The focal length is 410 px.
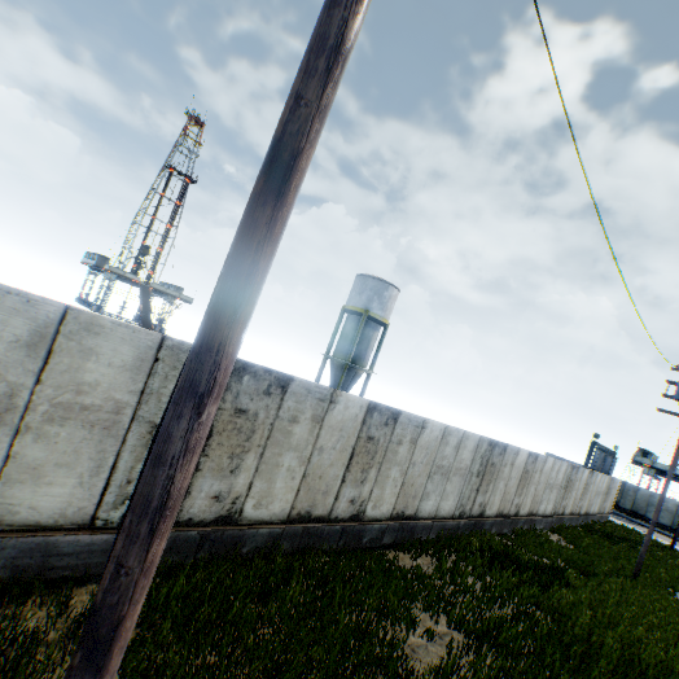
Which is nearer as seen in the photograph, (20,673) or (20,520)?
(20,673)

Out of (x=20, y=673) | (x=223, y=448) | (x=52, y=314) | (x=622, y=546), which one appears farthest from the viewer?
(x=622, y=546)

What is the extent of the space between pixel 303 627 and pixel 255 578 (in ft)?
3.98

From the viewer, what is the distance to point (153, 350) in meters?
6.09

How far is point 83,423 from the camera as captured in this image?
5654mm

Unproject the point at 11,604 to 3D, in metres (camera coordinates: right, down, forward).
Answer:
(-4.15, 3.36, 5.26)

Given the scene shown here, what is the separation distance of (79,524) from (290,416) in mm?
3630

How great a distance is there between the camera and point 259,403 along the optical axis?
7.48 metres

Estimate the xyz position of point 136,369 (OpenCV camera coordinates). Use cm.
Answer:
(-286, 45, 599)

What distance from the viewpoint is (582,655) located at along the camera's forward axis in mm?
7990

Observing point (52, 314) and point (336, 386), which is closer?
point (52, 314)

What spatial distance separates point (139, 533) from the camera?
74.1 inches

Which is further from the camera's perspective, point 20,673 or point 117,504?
point 117,504

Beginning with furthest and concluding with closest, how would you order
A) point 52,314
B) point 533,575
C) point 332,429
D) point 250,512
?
point 533,575
point 332,429
point 250,512
point 52,314

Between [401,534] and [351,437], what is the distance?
4.20 metres

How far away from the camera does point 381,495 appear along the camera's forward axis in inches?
414

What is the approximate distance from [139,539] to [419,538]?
11936mm

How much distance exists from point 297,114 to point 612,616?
15.2 metres

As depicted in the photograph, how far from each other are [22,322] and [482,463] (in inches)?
529

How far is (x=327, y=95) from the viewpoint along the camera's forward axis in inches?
82.1

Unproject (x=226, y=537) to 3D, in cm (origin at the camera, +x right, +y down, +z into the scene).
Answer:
(-206, 362, 748)

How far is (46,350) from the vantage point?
17.2 ft

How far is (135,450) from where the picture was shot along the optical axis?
617 cm
